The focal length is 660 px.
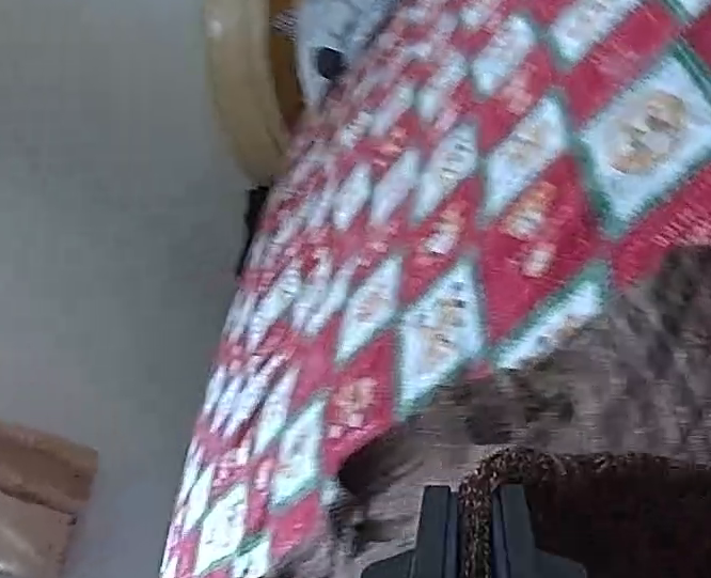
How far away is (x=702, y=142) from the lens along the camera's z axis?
0.275 metres

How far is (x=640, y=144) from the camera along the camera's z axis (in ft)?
1.038

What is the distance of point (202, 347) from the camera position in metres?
2.070

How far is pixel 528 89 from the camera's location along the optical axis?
0.489 metres

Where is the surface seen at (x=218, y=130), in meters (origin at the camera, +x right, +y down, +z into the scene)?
(-0.433, -0.487, 1.973)

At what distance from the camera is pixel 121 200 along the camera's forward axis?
2.218 m

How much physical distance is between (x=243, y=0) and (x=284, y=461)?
1.435 m

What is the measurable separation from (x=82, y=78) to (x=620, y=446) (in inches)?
82.47

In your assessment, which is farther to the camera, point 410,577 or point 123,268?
point 123,268

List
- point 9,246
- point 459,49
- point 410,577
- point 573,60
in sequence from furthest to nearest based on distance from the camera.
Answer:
point 9,246 > point 459,49 > point 573,60 > point 410,577

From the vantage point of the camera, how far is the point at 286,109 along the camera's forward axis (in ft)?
6.071

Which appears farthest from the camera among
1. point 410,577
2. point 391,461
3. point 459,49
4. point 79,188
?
point 79,188

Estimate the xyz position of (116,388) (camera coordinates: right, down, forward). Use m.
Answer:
(-0.712, 0.279, 1.841)

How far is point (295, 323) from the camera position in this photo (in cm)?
80.5

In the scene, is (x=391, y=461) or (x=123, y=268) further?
(x=123, y=268)

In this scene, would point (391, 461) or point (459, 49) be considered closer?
point (391, 461)

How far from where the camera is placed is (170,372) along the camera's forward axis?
6.443 feet

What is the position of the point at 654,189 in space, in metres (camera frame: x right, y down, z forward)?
(0.143, -0.050, 0.292)

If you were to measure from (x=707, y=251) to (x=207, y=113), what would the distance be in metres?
1.913

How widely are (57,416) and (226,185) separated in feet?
2.961

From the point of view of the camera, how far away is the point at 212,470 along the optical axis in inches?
32.42

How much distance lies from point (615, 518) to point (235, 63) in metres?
1.825

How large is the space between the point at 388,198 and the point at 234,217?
1580 mm
